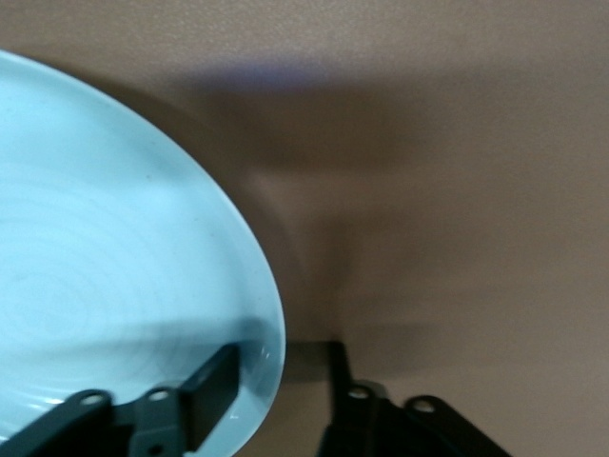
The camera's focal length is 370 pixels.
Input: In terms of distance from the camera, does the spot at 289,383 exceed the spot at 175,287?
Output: yes
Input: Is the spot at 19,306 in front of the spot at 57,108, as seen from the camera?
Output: no
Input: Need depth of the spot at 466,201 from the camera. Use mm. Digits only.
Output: 131
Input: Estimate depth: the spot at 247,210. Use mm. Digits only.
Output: 130
